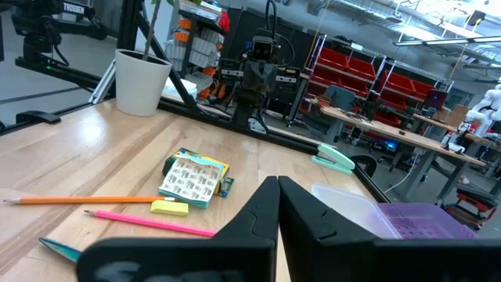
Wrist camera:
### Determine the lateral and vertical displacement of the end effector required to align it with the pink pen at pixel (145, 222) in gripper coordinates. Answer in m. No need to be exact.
In gripper coordinates, pointing the fingers straight at the pink pen at pixel (145, 222) calls for a shift of 0.14 meters to the left and 0.15 meters down.

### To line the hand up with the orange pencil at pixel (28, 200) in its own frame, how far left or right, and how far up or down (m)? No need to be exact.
In the gripper's own frame, pointing the fingers straight at the orange pencil at pixel (28, 200) calls for a shift of 0.27 meters to the left and 0.11 meters down.

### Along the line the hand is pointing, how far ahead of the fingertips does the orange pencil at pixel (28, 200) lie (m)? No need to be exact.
Something like 0.15 meters.

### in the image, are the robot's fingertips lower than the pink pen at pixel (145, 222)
No.

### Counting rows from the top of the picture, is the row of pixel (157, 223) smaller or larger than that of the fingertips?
The row number is larger for pixel (157, 223).

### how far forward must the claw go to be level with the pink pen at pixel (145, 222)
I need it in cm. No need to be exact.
That'd be 16 centimeters.

